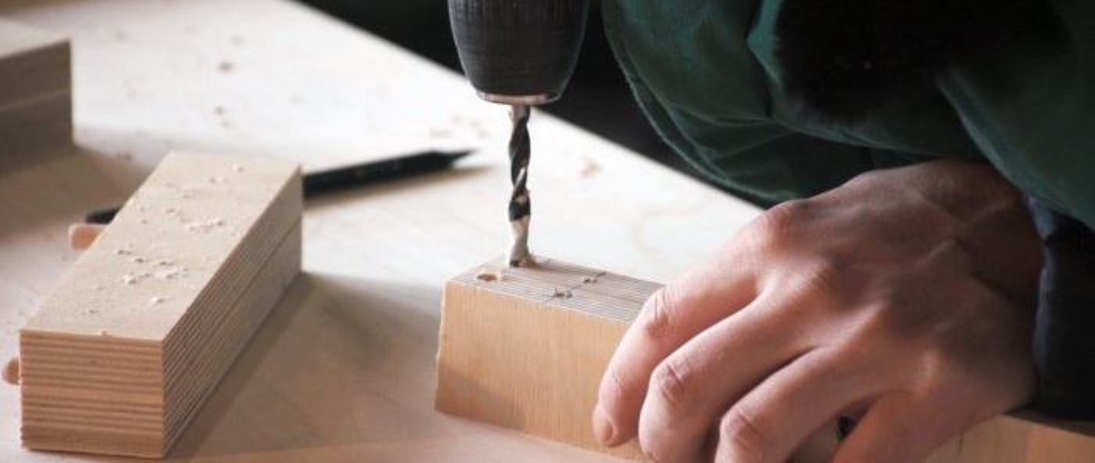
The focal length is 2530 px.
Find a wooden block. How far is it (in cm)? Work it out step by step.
Position in the image: (160, 307)
Edge pixels: (41, 448), (276, 163)
Span in the image = √((276 − 41)² + (448 − 163)²) = 369 px
Actual span ≈ 14.9 cm
Depth = focal length × actual span / span in the image = 2530 × 14.9 / 369 = 102.2 cm
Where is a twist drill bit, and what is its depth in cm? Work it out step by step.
Position in the image: (520, 188)
Edge pixels: (518, 266), (520, 105)
Span in the image = √((520 − 518)² + (266 − 105)²) = 161 px
Actual span ≈ 6.7 cm
Depth = focal length × actual span / span in the image = 2530 × 6.7 / 161 = 105.3 cm
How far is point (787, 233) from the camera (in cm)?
96.0
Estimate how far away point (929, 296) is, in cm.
94.0
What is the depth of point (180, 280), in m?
1.02
